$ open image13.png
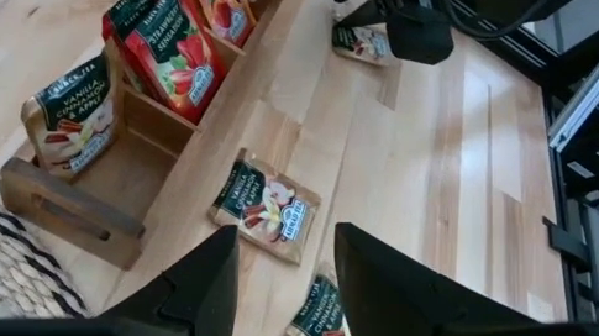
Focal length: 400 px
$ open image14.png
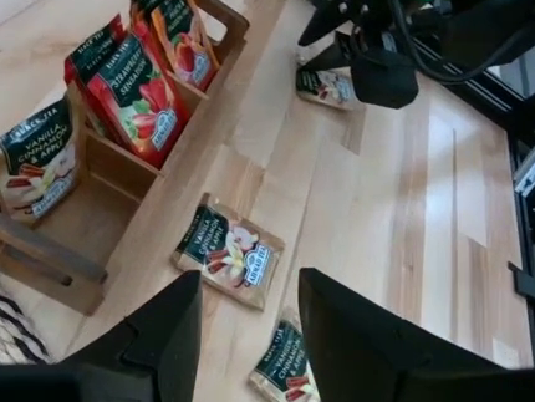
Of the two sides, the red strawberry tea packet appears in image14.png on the left.
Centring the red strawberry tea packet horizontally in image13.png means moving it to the right.
